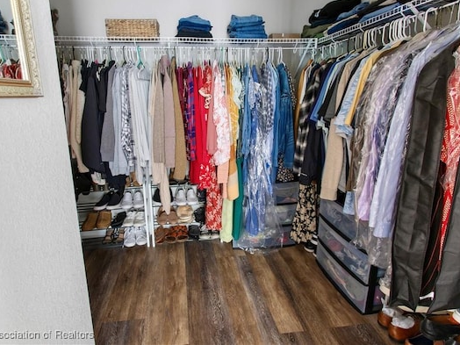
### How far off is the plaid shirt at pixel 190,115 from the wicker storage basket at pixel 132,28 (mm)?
About 876 mm

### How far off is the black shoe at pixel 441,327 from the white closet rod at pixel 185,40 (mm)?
About 2476 mm

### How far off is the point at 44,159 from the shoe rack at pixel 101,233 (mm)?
About 1855 mm

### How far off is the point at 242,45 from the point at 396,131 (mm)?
About 1718 mm

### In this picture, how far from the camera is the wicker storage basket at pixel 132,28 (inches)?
About 99.5 in

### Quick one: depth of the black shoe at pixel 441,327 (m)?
About 1.564 m

